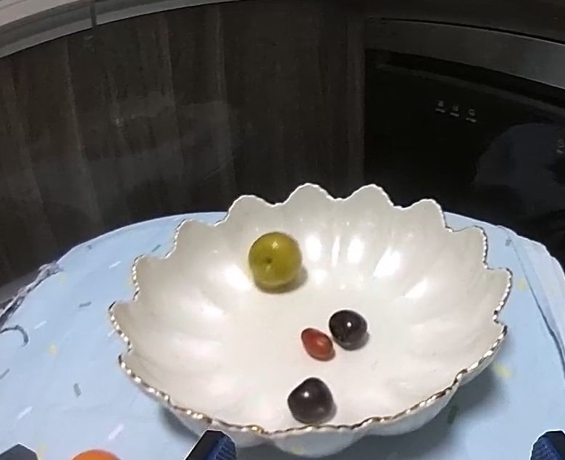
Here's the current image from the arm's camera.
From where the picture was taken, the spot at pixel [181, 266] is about 0.386 m away.
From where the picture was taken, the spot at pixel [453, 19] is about 0.502 m away.
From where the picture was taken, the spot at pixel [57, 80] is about 0.524 m away.
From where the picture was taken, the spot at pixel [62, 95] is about 0.536 m away.
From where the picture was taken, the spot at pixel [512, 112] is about 0.463 m away.
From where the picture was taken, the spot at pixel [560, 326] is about 0.307 m away.
